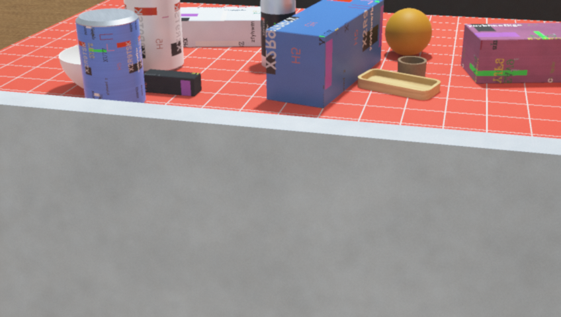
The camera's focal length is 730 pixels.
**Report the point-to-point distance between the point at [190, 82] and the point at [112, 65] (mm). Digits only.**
142

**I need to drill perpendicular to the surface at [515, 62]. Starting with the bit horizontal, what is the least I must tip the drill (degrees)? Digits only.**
0

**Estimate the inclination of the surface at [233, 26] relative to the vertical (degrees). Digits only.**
0

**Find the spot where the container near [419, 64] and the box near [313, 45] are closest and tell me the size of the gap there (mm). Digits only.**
40

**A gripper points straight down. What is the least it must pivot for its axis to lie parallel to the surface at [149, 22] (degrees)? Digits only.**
0

